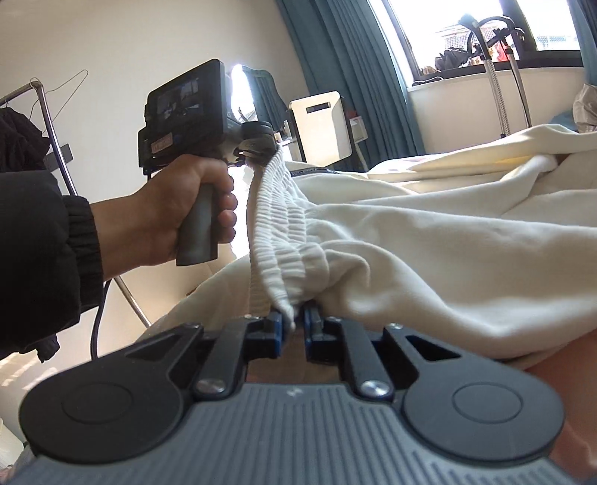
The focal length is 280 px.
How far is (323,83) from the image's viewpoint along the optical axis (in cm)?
175.6

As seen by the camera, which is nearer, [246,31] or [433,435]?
[433,435]

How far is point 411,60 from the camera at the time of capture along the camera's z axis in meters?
1.45

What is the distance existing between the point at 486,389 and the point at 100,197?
142.7 centimetres

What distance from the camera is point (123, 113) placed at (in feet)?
3.58

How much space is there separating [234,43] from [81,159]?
3.756ft

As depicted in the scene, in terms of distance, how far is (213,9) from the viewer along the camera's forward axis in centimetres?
128.0

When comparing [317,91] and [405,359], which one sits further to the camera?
[317,91]

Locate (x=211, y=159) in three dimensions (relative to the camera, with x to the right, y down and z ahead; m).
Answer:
(-0.070, -0.068, 0.224)

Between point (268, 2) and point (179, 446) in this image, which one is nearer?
point (179, 446)

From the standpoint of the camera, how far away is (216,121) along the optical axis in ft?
0.67

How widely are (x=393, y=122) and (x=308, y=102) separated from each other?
69.9 centimetres

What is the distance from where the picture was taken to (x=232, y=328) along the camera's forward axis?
8.7 centimetres

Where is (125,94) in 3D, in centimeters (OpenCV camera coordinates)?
(-84.4, -73.7, 108.0)

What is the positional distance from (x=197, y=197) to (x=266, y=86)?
1.63 metres

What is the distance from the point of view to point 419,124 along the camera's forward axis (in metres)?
1.52

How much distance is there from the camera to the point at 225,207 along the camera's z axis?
0.784 ft
